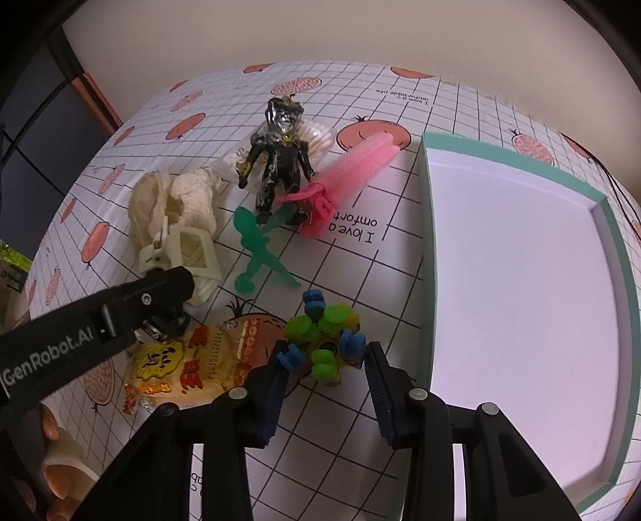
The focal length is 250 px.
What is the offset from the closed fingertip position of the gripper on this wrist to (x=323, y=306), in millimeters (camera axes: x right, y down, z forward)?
(-2, -26, -21)

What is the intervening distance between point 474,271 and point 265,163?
15.4cm

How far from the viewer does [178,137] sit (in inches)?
10.45

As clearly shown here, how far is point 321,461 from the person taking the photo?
114 millimetres

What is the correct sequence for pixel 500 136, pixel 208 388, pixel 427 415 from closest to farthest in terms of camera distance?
1. pixel 427 415
2. pixel 208 388
3. pixel 500 136

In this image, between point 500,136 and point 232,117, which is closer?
point 500,136

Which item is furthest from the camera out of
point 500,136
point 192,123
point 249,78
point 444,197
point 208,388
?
point 249,78

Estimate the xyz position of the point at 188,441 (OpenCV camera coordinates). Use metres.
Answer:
(-0.046, 0.054, 0.061)

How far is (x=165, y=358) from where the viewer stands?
0.112m

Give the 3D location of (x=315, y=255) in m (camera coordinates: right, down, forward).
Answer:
(-0.006, -0.018, 0.161)

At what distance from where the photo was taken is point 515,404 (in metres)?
0.105

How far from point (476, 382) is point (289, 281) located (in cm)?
13.2

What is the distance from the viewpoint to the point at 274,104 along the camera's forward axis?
13.8cm

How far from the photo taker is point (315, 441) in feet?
0.391

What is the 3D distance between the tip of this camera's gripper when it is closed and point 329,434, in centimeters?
5.0

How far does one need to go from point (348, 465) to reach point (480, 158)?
24.3 centimetres

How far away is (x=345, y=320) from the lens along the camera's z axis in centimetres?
10.3

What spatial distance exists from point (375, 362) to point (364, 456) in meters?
0.066

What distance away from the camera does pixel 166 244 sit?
0.125 meters

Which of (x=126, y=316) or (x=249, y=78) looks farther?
(x=249, y=78)

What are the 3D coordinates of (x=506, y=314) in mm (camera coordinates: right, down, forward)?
(117, 20, 126)

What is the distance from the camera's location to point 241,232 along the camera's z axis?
0.141 metres

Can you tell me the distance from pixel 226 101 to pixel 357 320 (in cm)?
38.3

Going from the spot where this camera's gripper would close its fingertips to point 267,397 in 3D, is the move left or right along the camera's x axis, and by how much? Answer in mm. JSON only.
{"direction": "left", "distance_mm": 21}

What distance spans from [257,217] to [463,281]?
0.440 feet

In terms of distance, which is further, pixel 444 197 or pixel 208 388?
pixel 444 197

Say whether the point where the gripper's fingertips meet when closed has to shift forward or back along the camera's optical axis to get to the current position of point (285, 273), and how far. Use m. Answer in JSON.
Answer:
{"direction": "forward", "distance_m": 0.022}
